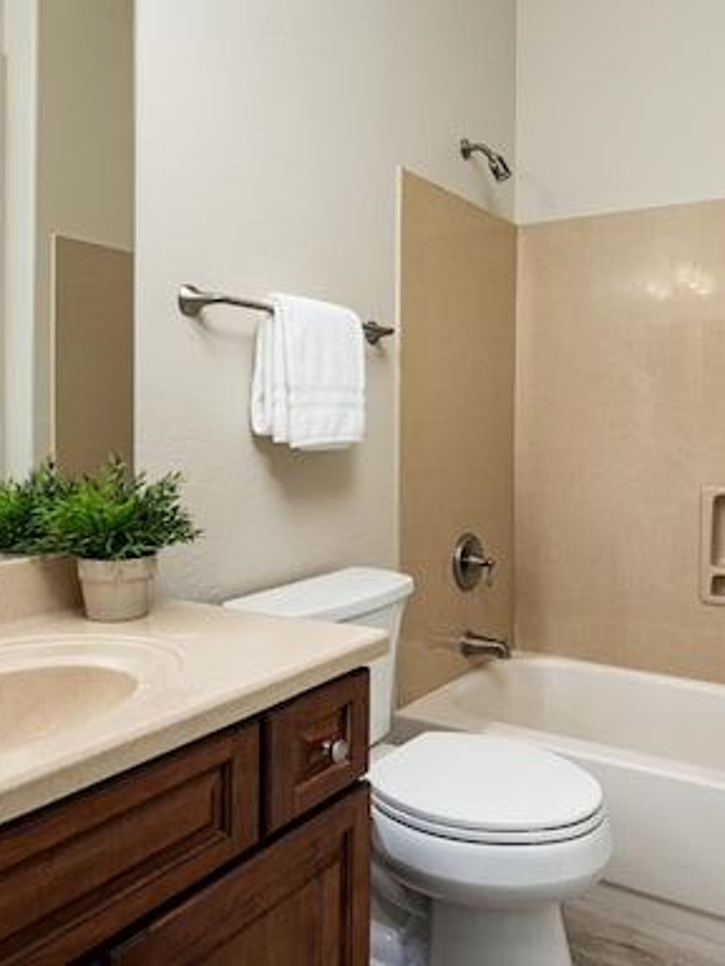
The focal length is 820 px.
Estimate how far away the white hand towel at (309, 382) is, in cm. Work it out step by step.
Edges: (309, 298), (309, 451)
True size ≈ 31.7 cm
Apparent size = 451 - 298 = 153 px
Distance = focal length × true size / apparent size = 820 × 31.7 / 153 = 169.9 cm
